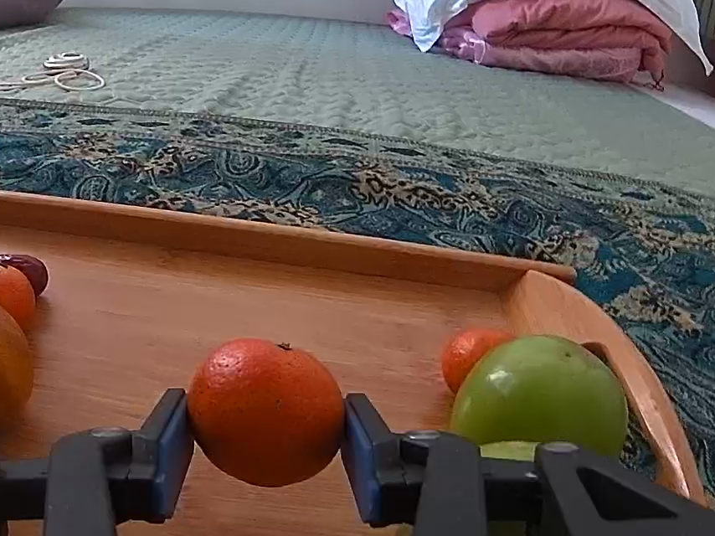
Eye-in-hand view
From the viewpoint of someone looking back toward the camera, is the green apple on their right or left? Left
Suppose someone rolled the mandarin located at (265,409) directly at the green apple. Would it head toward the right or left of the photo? Right
